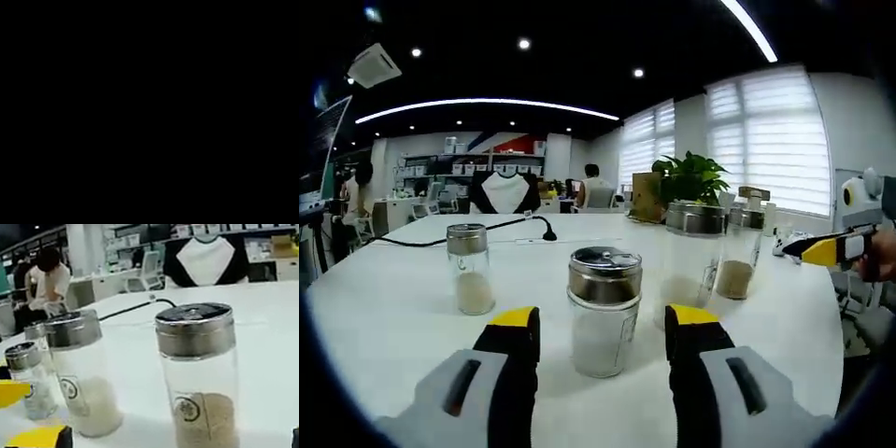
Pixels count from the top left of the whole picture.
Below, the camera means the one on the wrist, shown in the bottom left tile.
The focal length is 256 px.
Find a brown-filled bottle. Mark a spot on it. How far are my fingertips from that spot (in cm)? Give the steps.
Where the fingertips would meet: at (202, 420), depth ≈ 12.8 cm
Brown-filled bottle: at (198, 382), depth ≈ 16.0 cm
Ahead = object depth - fingertip depth = 16.0 - 12.8 = 3.2 cm
Right of the fingertips ≈ 0.0 cm
Down from the fingertips ≈ -1.3 cm
Straight-line distance = sqrt(ahead^2 + right^2 + down^2) = sqrt(3.2^2 + 0.0^2 + (-1.3)^2) = 3.5 cm
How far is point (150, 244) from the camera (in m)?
3.825
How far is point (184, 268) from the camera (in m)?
1.372
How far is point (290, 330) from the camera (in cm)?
45.6
